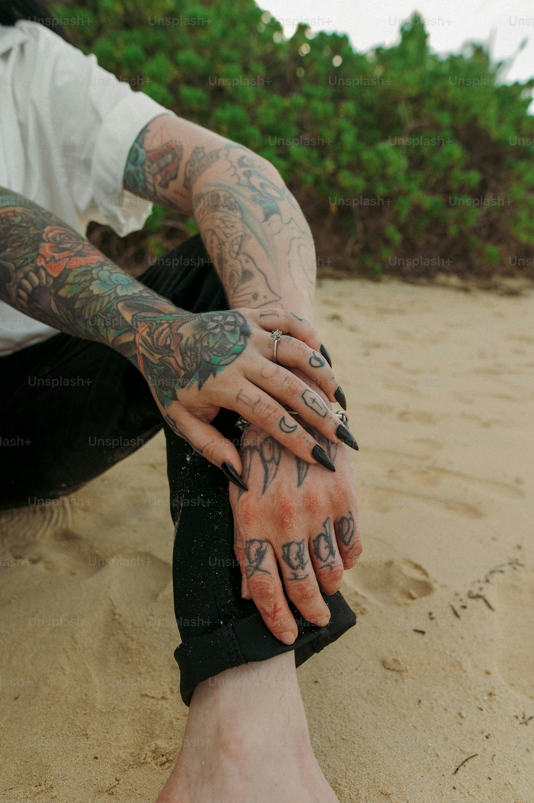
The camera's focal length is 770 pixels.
between the spot at x=316, y=690 and the rolled pant cuff which is further from camera
the spot at x=316, y=690

The spot at x=222, y=351 is less than 350 millimetres from camera, true? Reply YES or NO.
NO

Tell me how far into the scene the spot at x=238, y=596 sits, measured from the camera.
693 millimetres

camera to the spot at x=515, y=677 distance pls
844 millimetres

